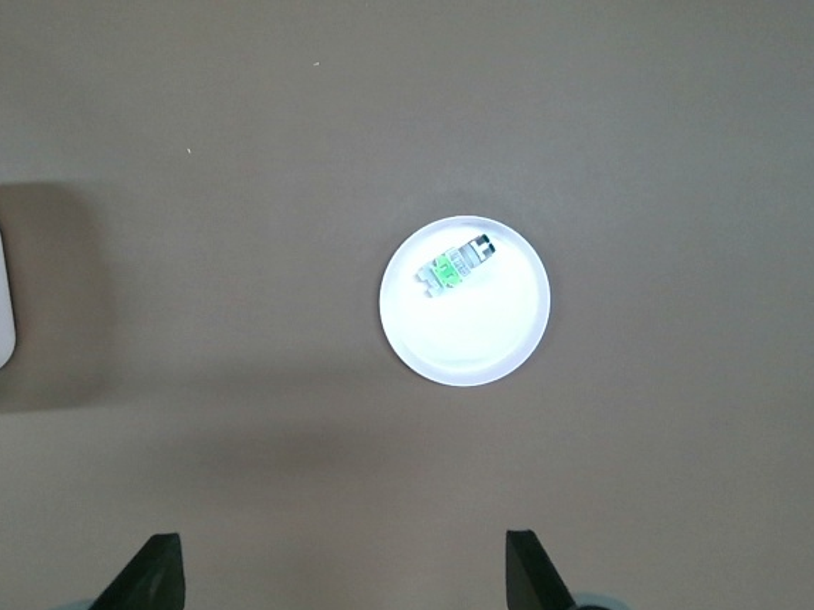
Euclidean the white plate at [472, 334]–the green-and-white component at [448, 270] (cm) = 8.0
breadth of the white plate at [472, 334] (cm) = 18.3
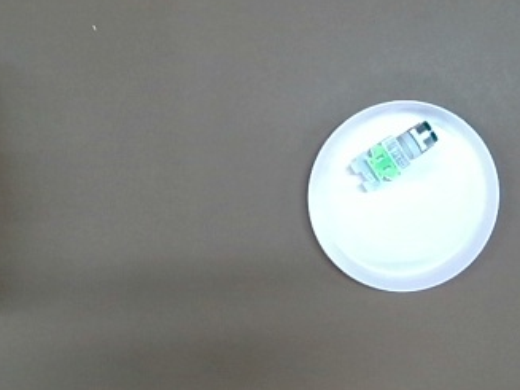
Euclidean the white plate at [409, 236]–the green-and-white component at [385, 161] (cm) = 8.2
